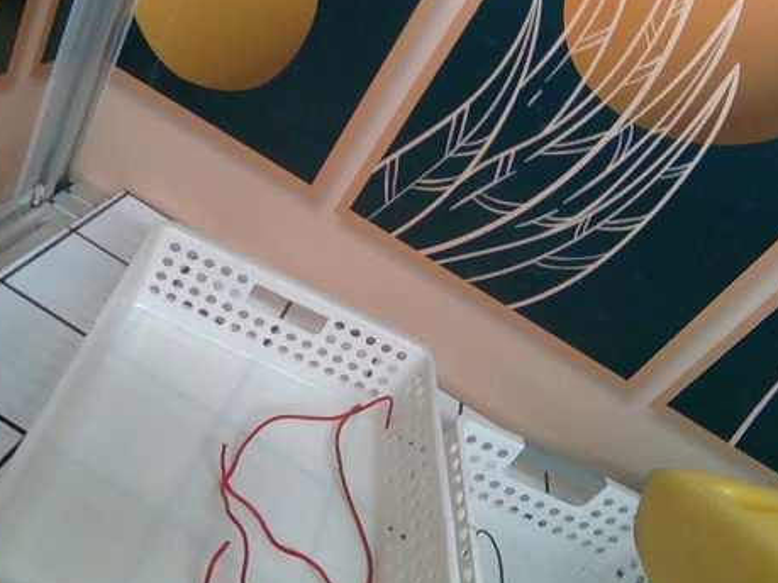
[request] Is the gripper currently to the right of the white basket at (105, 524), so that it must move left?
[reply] Yes.
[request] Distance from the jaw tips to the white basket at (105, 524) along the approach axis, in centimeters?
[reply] 21.5
